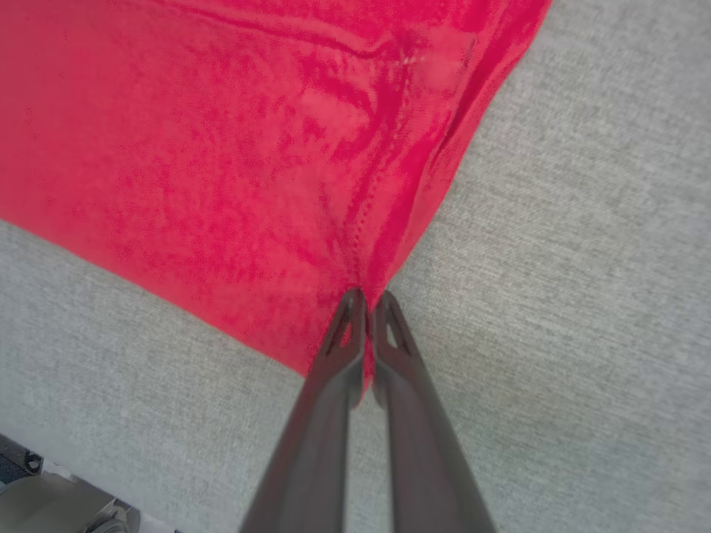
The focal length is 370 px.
(1) From this vantage point, how far off is the garment at x=176, y=148? (Unit: cm) Number only.
Solution: 11
(2) For the surface at x=429, y=88 and the surface at x=179, y=409, whose distance to the camera is larger?
Solution: surface at x=179, y=409
(3) Tell me the distance between the surface at x=392, y=204 and the garment at x=176, y=148. (Unit: cm) Number only.
Solution: 7
